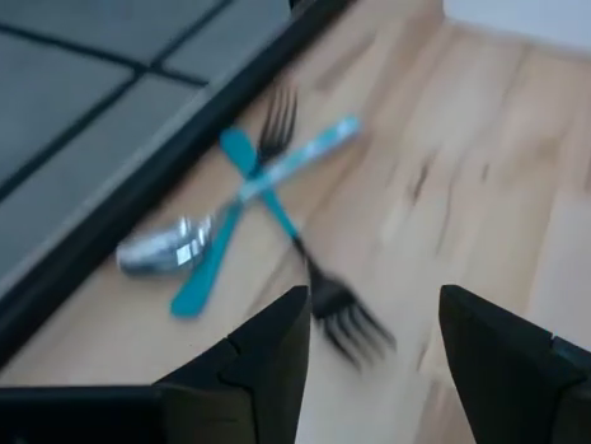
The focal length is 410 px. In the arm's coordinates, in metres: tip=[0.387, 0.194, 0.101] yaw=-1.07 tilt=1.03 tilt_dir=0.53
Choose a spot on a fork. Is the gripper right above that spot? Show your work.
Fork: at (341, 305)
Where the gripper would land: (372, 414)
Error right in the image: about -0.014 m
Error up in the image: about 0.054 m
Image right, in the arm's axes = (cos(yaw), sin(yaw)) = (cos(-1.07), sin(-1.07)) = (0.480, -0.877)
Image up, in the arm's axes = (-sin(yaw), cos(yaw)) = (0.877, 0.480)
Move = error right * image right + error up * image up = -0.014 * (0.480, -0.877) + 0.054 * (0.877, 0.480) = (0.041, 0.038) m
New position = tip + move = (0.387, 0.194) + (0.041, 0.038) = (0.428, 0.232) m
Length of the move = sqrt(0.041^2 + 0.038^2) = 0.056 m
Lined up (within 0.02 m)? 0.056 >= 0.02, so no
